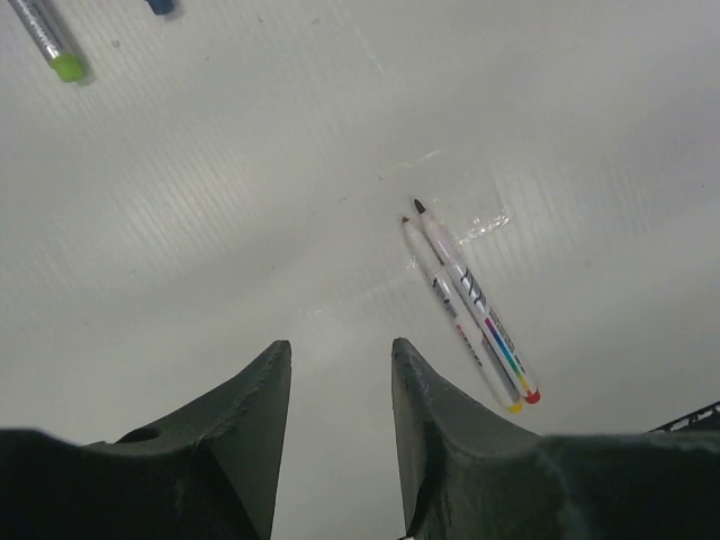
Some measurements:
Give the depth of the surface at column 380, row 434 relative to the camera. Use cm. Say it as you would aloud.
twenty-five centimetres
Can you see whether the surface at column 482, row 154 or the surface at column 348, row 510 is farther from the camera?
the surface at column 348, row 510
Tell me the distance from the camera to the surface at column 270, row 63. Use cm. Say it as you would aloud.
nineteen centimetres
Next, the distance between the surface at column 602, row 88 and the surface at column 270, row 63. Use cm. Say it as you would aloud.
fifteen centimetres
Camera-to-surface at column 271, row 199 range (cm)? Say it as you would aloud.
twenty-one centimetres
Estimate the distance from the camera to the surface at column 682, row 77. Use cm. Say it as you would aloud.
twenty centimetres
